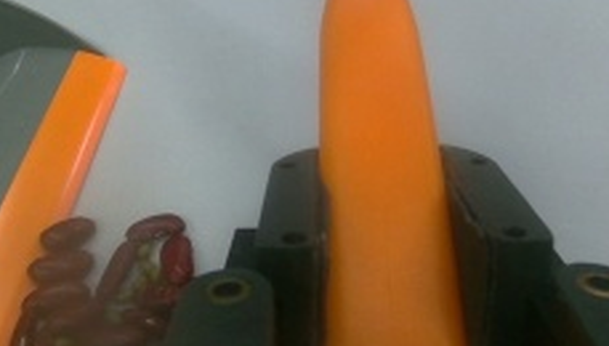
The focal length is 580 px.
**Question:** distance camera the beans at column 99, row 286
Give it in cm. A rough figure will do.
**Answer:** 16cm

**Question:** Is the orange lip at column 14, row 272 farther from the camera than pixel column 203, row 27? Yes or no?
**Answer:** no

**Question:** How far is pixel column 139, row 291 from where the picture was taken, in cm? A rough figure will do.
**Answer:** 15cm

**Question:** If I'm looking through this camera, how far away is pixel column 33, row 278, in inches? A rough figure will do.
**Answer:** 6in

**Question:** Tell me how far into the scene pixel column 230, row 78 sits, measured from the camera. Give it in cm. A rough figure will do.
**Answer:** 20cm

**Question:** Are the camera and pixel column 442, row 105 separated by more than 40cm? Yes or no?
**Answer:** no

